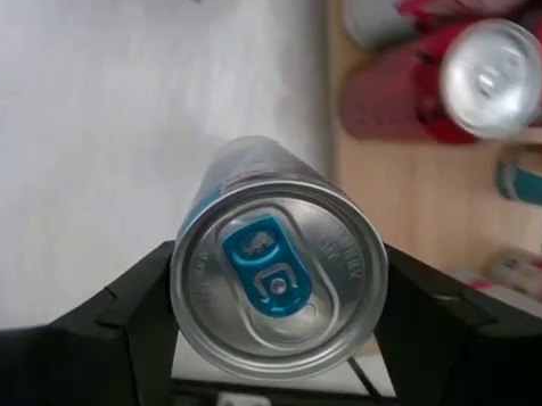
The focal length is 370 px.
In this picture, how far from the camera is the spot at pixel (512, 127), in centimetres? 19.8 cm.
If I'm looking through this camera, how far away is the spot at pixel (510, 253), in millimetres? 358 mm.
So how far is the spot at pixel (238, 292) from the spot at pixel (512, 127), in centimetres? 17.6 cm.
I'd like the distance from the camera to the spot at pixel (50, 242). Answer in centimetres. 30.9 cm.
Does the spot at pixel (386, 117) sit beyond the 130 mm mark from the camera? Yes.
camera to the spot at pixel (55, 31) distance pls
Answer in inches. 11.2 in.
